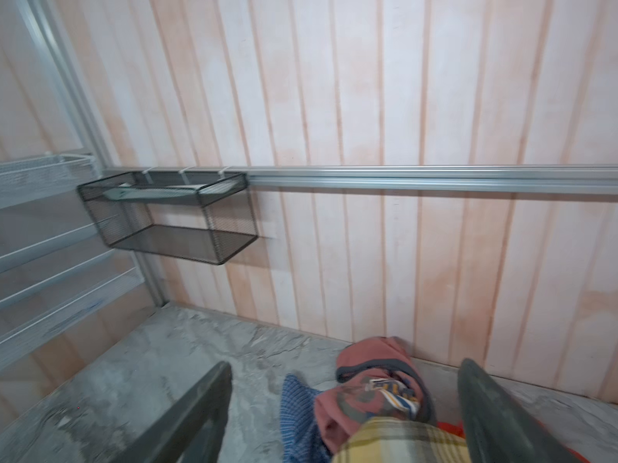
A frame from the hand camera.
How far would the fingers have to move in a straight line to touch the yellow plaid cloth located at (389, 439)?
Options: 16.9 cm | 12.0 cm | 24.0 cm | 8.4 cm
24.0 cm
